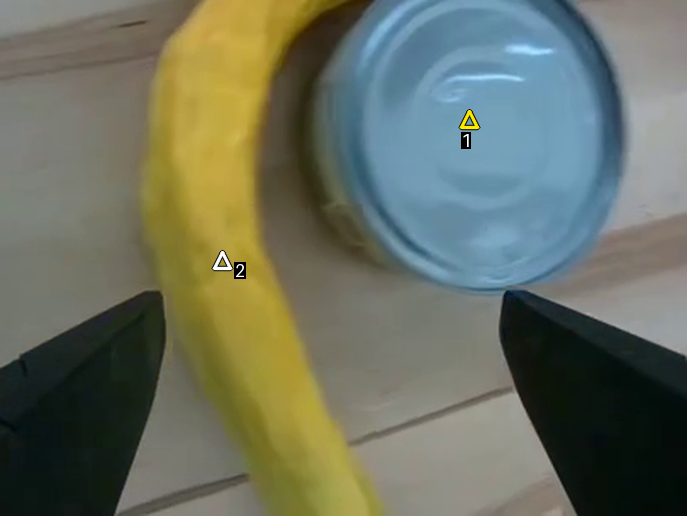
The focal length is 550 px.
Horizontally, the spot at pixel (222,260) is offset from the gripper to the left.
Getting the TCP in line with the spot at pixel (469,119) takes 3.7cm right and 3.0cm up.
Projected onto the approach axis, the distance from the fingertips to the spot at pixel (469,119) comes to 4.7cm.
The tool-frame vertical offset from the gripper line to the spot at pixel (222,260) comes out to 0.5cm up.
